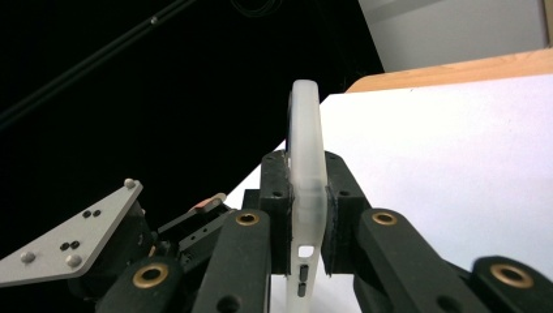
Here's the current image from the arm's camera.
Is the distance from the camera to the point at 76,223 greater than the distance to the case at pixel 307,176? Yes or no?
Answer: yes
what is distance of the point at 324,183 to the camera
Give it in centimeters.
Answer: 8.6
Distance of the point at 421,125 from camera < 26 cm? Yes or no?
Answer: no
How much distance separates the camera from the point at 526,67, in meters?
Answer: 0.374
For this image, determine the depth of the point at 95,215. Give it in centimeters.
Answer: 16.6
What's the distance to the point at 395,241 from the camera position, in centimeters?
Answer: 6.1
